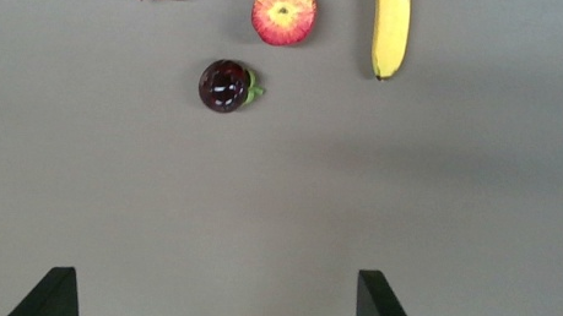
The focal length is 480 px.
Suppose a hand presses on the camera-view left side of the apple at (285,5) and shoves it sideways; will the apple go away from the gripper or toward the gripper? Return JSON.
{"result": "away from the gripper"}

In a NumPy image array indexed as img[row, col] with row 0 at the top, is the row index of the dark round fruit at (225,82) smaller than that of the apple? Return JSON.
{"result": "no"}

